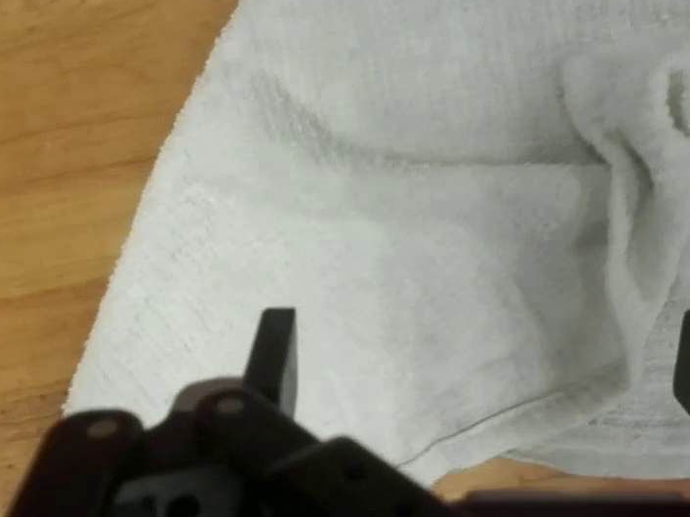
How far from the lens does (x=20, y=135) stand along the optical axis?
1.003ft

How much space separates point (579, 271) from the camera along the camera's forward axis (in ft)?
0.866

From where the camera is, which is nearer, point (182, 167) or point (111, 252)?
point (182, 167)

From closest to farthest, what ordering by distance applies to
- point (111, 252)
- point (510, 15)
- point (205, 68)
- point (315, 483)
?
1. point (315, 483)
2. point (510, 15)
3. point (205, 68)
4. point (111, 252)

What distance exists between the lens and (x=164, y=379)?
0.304m

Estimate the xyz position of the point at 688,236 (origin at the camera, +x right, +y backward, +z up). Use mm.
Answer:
(123, -254, 8)

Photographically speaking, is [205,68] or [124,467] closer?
[124,467]

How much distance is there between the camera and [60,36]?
0.295 meters

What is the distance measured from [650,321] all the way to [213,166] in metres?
0.174

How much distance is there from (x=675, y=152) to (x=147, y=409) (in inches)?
9.04

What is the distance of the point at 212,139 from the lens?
27.8 cm

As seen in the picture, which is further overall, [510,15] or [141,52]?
[141,52]

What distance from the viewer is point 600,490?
284 millimetres

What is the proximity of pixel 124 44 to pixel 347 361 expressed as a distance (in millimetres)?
157

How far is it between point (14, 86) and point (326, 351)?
0.567 ft

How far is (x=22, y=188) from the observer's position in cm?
31.0

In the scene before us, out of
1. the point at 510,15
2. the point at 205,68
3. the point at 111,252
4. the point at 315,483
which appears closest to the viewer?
the point at 315,483

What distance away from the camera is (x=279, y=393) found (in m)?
0.130

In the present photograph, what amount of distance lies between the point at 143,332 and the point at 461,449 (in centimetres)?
13.8

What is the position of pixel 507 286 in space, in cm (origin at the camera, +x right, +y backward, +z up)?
(6.2, -27.2, -1.0)

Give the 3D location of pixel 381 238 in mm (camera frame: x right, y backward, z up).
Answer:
(14, -279, 8)

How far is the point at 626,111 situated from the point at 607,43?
25 millimetres

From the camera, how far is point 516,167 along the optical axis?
26.3 cm
